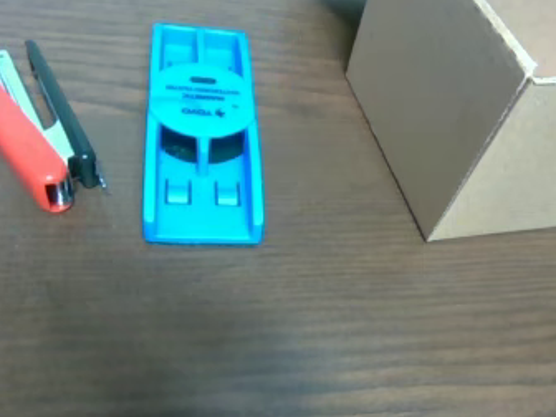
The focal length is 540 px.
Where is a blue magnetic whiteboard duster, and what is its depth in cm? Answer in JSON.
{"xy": [204, 196], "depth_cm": 25.0}
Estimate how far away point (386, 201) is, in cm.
28.4
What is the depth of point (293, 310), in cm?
23.6
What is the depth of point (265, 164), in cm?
28.2
